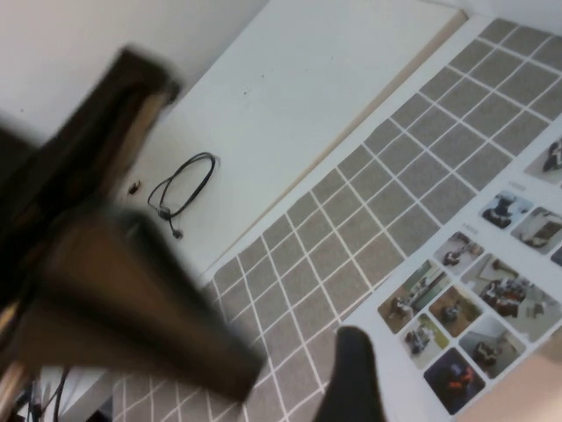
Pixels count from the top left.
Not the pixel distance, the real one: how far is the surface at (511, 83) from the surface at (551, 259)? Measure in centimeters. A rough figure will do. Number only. 21
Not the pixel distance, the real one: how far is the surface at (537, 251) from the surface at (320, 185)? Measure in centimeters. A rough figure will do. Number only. 29
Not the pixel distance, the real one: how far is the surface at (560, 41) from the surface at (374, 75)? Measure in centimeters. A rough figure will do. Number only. 23
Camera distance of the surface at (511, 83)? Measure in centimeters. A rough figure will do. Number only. 48
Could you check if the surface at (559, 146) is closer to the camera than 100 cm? Yes
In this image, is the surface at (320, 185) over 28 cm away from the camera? Yes
